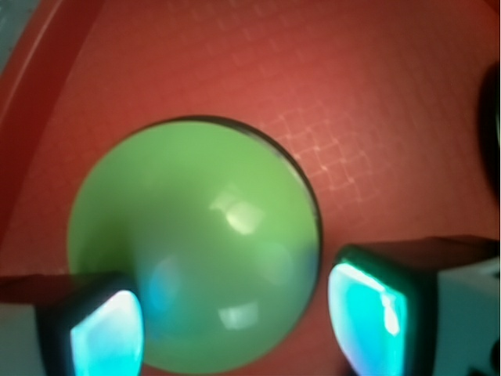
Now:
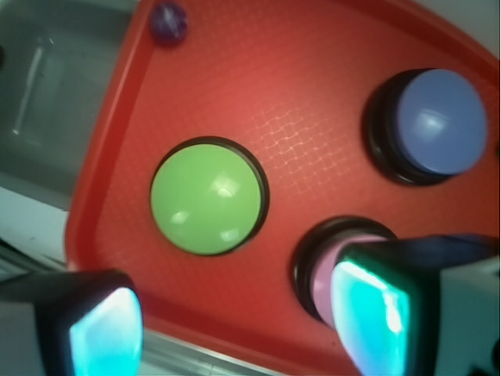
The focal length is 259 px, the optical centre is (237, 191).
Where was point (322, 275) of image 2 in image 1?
out of view
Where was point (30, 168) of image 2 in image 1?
out of view
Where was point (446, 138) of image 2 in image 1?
out of view
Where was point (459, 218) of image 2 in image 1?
out of view
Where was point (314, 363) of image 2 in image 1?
out of view
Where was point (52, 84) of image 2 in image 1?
out of view
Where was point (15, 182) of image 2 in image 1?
out of view
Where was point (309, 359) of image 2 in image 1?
out of view
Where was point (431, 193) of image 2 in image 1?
out of view
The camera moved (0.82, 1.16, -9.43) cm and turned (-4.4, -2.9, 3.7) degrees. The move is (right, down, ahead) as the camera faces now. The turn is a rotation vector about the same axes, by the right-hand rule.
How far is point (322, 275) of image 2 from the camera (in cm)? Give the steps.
Same point in image 1: out of view, so can't triangulate
Depth ≈ 16.1 cm
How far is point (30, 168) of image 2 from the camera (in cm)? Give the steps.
Same point in image 1: out of view, so can't triangulate
Depth ≈ 21.4 cm
